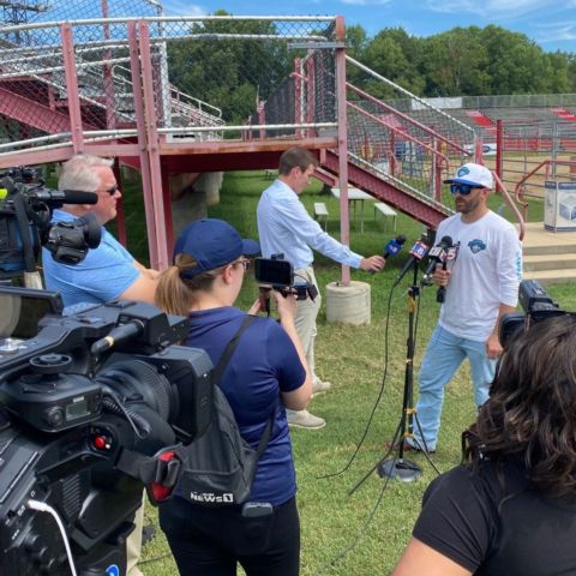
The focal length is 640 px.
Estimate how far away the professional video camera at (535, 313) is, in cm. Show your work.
Edge pixels: (501, 344), (575, 311)
Real size across the line of sight ≈ 19.2 cm
Size in the image = √((575 - 501)² + (344 - 311)²) = 81 px
Depth = focal length × real size / size in the image = 640 × 19.2 / 81 = 151.7 cm
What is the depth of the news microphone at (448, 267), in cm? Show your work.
Edge pixels: (453, 244), (437, 302)
Real size across the line of sight ≈ 37.7 cm
Size in the image = √((453 - 437)² + (302 - 244)²) = 60 px
Depth = focal length × real size / size in the image = 640 × 37.7 / 60 = 402.1 cm
